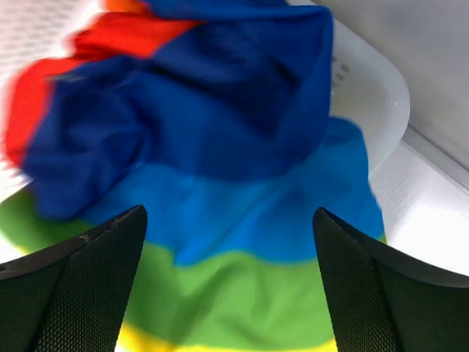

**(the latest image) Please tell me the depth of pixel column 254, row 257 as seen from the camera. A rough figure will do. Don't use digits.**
Twenty-one centimetres

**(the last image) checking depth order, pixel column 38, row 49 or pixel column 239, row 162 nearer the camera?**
Pixel column 239, row 162

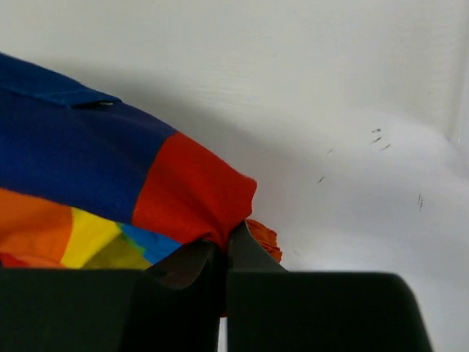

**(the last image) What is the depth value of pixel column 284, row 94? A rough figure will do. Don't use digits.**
Forty centimetres

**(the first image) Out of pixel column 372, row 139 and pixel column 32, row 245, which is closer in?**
Pixel column 372, row 139

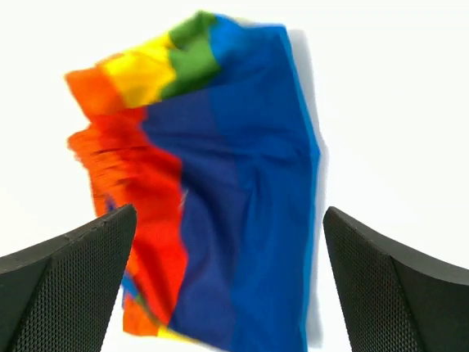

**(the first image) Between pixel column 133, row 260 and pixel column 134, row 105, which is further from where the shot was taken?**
Pixel column 134, row 105

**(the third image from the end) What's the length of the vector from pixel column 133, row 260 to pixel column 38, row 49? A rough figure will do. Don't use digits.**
Thirty-one centimetres

